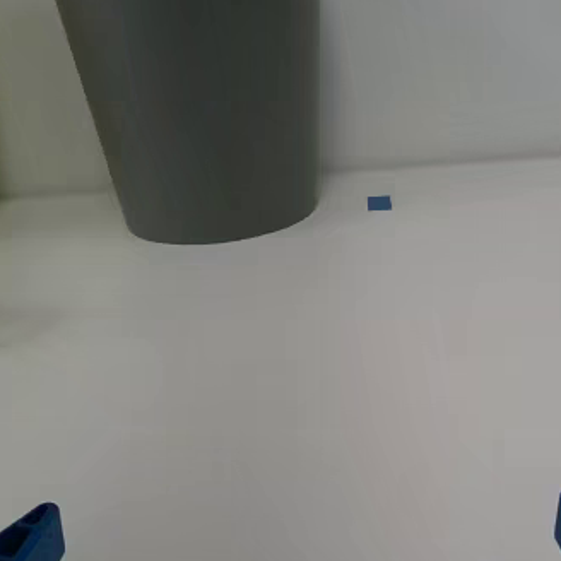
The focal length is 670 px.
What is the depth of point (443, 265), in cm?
41.7
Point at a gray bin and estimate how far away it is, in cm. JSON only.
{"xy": [192, 33], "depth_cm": 41.5}
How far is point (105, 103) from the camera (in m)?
0.458
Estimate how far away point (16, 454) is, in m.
0.278
